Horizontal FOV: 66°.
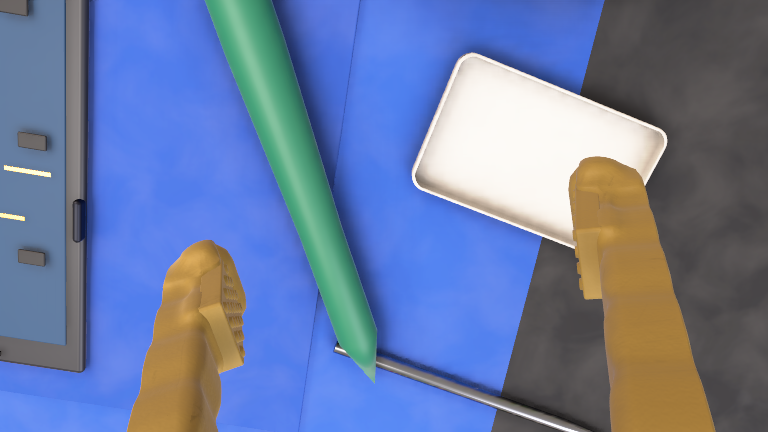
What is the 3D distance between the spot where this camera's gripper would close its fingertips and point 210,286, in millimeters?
56

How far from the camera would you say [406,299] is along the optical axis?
1.364 feet

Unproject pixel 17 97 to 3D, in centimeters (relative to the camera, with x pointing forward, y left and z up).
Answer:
(36.6, 22.7, 7.3)

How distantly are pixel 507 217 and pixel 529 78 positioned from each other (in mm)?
90

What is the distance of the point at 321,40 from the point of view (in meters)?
0.361

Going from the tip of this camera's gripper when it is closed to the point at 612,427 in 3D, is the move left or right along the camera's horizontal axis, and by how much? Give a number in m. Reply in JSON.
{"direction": "right", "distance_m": 0.026}

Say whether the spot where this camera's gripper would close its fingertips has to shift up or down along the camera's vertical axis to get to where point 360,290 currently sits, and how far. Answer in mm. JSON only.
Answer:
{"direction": "down", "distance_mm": 43}

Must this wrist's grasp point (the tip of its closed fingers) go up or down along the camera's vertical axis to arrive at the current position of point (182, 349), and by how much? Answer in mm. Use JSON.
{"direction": "down", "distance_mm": 22}

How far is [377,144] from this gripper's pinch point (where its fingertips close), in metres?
0.216

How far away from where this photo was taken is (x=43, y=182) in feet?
1.254

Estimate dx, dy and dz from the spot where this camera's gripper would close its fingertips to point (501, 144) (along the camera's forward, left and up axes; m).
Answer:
(0.206, -0.071, 0.052)

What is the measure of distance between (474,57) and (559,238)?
0.130 metres

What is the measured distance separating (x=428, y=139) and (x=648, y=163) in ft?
0.464

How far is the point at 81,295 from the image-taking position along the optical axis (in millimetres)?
410

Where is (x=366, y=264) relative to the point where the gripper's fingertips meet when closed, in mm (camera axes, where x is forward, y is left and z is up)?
(235, 17, -27)

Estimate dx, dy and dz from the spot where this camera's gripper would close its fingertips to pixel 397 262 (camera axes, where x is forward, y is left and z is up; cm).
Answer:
(23.4, -0.5, -2.6)

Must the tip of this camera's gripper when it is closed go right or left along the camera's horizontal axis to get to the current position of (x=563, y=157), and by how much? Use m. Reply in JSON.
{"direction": "right", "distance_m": 0.111}

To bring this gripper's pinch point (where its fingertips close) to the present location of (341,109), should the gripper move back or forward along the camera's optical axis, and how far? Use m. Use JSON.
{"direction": "forward", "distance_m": 0.201}

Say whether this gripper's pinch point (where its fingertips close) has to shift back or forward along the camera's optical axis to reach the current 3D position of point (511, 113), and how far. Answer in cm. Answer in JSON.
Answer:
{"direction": "forward", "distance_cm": 19.9}

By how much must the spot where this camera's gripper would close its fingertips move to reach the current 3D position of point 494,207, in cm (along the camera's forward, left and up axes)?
(21.8, -6.8, 1.2)
